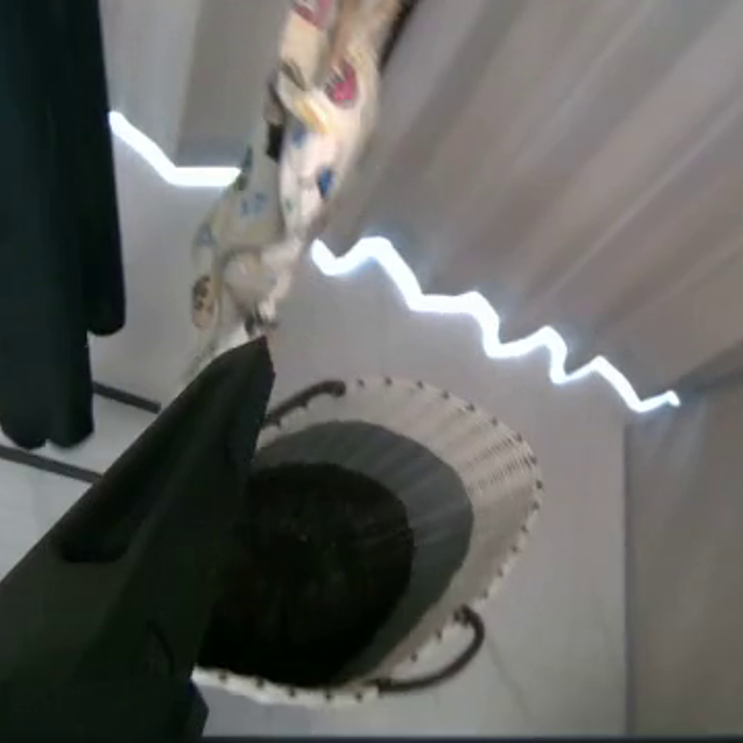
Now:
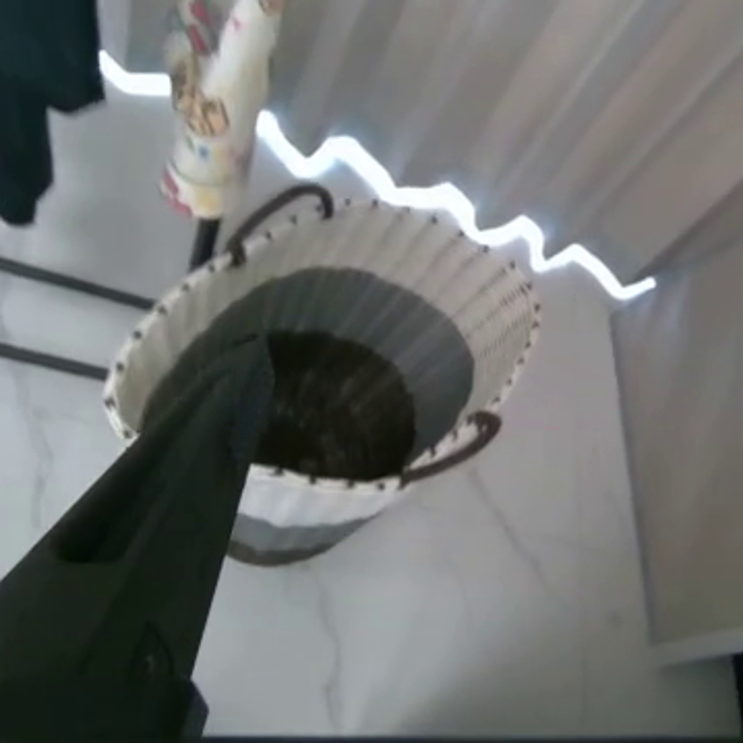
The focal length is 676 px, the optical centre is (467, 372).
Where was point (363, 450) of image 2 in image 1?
[362, 574]
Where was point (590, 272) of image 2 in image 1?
[610, 382]
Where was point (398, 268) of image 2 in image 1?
[409, 425]
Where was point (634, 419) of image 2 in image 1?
[638, 544]
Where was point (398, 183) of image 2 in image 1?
[426, 290]
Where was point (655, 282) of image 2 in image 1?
[675, 398]
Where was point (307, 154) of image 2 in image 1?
[339, 253]
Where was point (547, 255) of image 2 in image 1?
[568, 369]
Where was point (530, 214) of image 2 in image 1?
[556, 326]
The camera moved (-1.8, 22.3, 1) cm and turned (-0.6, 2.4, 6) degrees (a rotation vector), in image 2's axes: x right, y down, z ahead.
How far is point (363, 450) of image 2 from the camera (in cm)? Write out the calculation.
Same point in image 1: (362, 574)
Lens distortion: small
With the camera's turn undone = (362, 574) rotated by (0.6, -2.4, -6) degrees = (355, 579)
Disparity in y = 579 - 450 = 129 px
Pixels from centre = 579 - 372 = 207 px
Depth = (focal length * move down - pixels from centre * move ahead) / disparity = (676 * 22.3 - 207 * 1) / 129 = (15074.8 - 207) / 129 = 14867.8 / 129 = 115.3 cm
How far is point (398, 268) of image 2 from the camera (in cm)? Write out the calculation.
Same point in image 1: (409, 425)
Lens distortion: small
With the camera's turn undone = (409, 425) rotated by (0.6, -2.4, -6) degrees = (386, 425)
Disparity in y = 425 - 268 = 157 px
Pixels from centre = 425 - 372 = 53 px
Depth = (focal length * move down - pixels from centre * move ahead) / disparity = (676 * 22.3 - 53 * 1) / 157 = (15074.8 - 53) / 157 = 15021.8 / 157 = 95.7 cm
